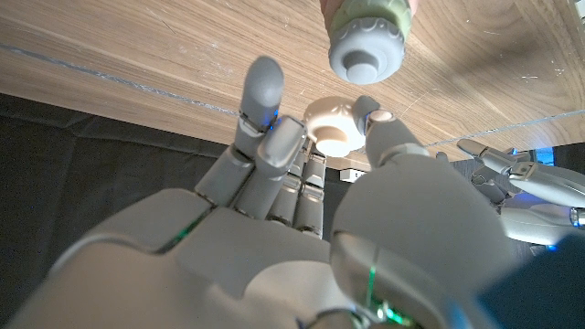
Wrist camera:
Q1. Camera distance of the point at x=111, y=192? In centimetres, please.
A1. 54.0

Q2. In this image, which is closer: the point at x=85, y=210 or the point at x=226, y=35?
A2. point at x=226, y=35

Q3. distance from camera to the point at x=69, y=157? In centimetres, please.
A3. 51.1

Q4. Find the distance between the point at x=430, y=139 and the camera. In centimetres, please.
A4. 54.4

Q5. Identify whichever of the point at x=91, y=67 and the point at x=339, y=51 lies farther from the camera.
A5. point at x=91, y=67

